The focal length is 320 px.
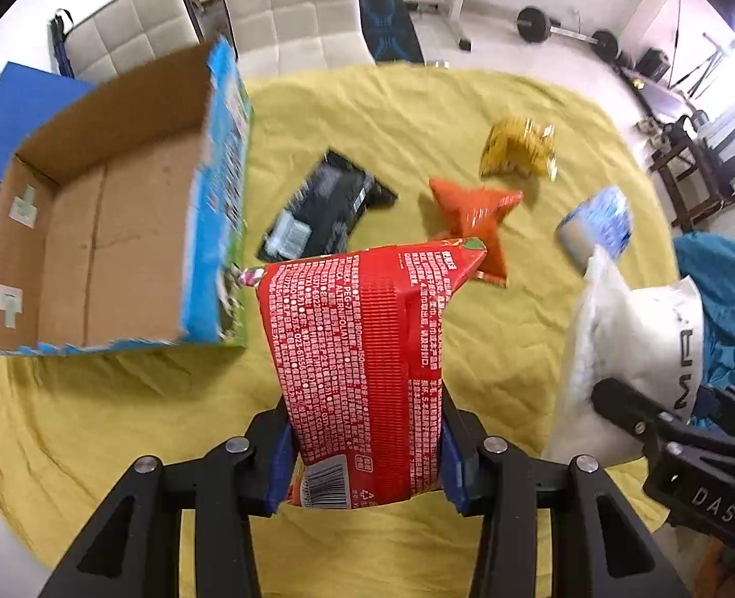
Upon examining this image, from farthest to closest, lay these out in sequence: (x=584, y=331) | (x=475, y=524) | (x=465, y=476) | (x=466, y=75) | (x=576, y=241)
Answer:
(x=466, y=75)
(x=576, y=241)
(x=475, y=524)
(x=584, y=331)
(x=465, y=476)

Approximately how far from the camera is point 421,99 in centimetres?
30.0

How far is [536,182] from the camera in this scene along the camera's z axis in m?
0.287

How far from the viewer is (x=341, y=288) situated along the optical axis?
0.260ft

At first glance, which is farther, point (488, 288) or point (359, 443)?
point (488, 288)

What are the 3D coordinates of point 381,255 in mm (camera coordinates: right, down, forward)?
(4, -12, 88)

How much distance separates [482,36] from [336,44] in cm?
128.5

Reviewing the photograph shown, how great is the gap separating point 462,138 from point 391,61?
110.4 cm

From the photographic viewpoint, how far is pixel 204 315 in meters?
0.155

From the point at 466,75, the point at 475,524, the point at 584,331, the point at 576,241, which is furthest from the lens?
the point at 466,75

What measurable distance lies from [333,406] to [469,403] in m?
0.190

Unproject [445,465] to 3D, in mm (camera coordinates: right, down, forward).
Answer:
(23, 48, 83)

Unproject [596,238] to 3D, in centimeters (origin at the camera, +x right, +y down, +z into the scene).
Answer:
(21.9, -5.8, 24.5)

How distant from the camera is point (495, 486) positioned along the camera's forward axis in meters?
0.064

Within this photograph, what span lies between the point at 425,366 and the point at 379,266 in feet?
0.095

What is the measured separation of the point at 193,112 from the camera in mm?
252

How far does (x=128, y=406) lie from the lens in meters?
0.226

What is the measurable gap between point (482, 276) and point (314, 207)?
154 millimetres

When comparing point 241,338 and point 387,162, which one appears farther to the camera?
point 387,162

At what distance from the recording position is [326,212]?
0.259 meters

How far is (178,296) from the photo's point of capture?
243 mm

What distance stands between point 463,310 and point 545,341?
8.4cm

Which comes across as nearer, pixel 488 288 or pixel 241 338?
pixel 241 338
